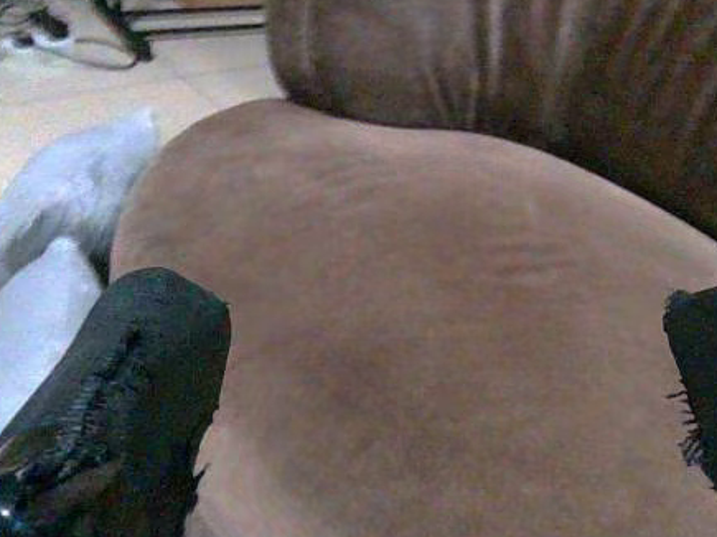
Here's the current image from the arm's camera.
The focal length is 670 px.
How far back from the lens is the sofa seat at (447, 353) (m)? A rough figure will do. 0.39
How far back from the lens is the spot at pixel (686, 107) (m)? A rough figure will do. 0.59
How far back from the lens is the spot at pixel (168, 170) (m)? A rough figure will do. 0.57
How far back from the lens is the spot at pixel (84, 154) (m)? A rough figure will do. 0.60
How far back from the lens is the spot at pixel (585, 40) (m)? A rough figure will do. 0.64
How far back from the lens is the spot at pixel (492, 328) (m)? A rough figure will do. 0.41
